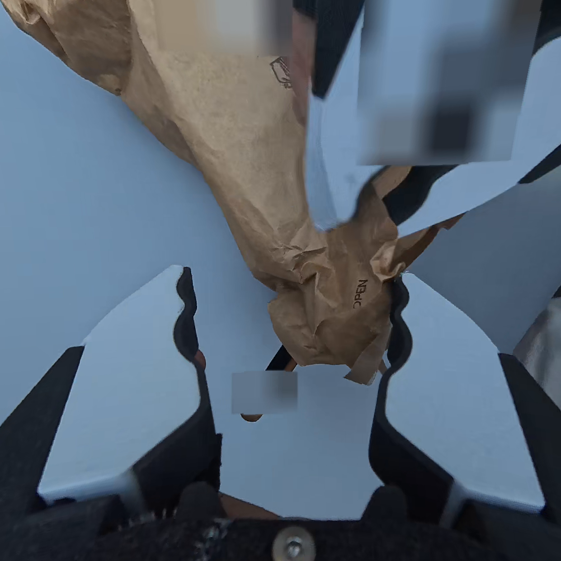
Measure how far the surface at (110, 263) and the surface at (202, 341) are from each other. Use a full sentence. Going straight from the surface at (110, 263) to the surface at (202, 341) covers 9.7 centimetres.
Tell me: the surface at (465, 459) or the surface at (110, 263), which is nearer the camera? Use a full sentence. Measured from the camera, the closer of the surface at (465, 459) and the surface at (110, 263) is the surface at (465, 459).
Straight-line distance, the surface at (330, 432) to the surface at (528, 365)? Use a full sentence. Going straight from the surface at (330, 432) to the surface at (528, 365) covers 18.5 centimetres.
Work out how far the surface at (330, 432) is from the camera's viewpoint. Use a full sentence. The camera's distance to the surface at (330, 432) comes out to 31.8 centimetres.
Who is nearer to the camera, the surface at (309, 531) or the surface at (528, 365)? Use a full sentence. Out of the surface at (309, 531) and the surface at (528, 365), closest to the camera is the surface at (309, 531).
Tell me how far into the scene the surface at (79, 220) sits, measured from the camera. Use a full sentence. The photo places the surface at (79, 220) at a depth of 29.9 centimetres.
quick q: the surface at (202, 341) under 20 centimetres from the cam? nope
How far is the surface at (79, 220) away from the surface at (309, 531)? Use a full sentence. A string stretched from the surface at (79, 220) to the surface at (309, 531) would measure 30.9 centimetres.
